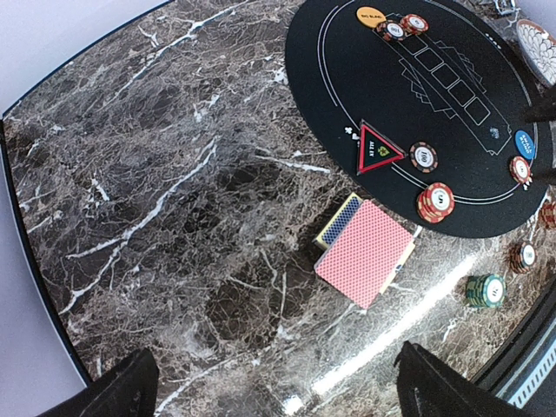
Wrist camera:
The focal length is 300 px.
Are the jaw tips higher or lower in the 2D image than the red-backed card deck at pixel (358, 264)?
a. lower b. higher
a
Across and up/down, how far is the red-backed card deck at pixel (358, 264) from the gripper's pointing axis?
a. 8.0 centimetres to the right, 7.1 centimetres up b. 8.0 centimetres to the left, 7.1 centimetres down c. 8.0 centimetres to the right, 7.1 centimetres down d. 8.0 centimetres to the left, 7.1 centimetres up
c
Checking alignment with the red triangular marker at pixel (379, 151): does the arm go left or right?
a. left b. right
b
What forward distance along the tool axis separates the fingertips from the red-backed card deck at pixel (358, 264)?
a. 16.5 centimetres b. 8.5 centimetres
a
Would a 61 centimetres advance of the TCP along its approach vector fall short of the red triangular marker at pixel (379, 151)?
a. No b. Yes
a
